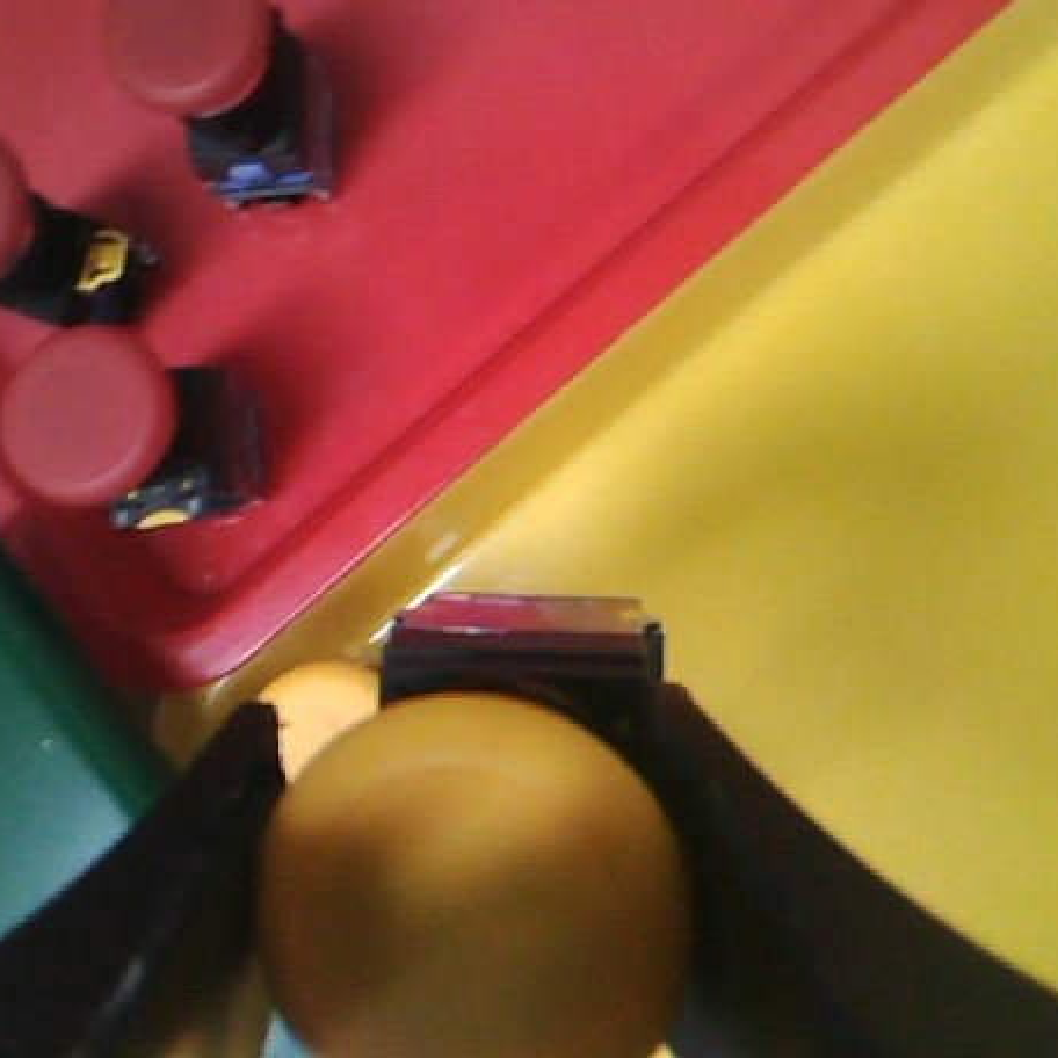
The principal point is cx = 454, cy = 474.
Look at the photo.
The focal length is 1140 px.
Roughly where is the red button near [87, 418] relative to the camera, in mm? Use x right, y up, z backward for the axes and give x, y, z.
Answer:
(-78, 12, -244)
